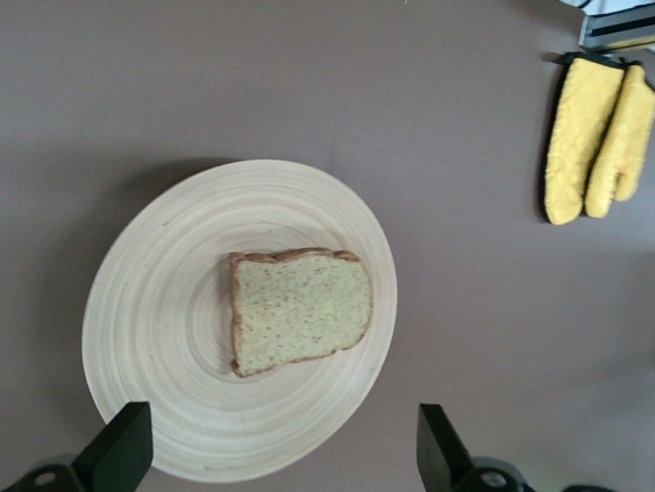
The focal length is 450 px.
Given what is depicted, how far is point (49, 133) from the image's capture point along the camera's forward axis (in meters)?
0.33

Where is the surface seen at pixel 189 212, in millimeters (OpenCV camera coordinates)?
(-113, -27, 364)

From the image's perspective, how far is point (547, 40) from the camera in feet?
1.98

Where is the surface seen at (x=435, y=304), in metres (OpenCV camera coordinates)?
(0.139, 0.075, 0.585)

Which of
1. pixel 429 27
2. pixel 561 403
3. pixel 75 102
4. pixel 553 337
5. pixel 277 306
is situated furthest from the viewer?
pixel 561 403

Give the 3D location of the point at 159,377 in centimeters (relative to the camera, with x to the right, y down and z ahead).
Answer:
(-14.7, 11.5, 38.5)

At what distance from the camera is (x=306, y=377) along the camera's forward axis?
467mm

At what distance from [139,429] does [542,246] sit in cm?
66.9

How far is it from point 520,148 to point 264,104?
374 millimetres

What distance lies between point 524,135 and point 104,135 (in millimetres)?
515

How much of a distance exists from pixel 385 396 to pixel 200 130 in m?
0.39

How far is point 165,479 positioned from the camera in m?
0.43

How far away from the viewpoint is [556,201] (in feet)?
2.13

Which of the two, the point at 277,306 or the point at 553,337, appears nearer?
the point at 277,306

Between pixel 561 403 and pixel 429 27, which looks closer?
pixel 429 27

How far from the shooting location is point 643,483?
1.09 meters

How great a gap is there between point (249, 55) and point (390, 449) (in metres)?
0.50

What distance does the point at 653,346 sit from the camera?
0.96 metres

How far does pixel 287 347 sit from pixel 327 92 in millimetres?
253

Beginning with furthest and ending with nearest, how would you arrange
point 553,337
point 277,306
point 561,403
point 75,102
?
point 561,403 → point 553,337 → point 277,306 → point 75,102

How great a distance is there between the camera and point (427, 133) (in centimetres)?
52.4

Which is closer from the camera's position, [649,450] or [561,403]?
[561,403]

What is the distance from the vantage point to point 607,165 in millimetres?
677
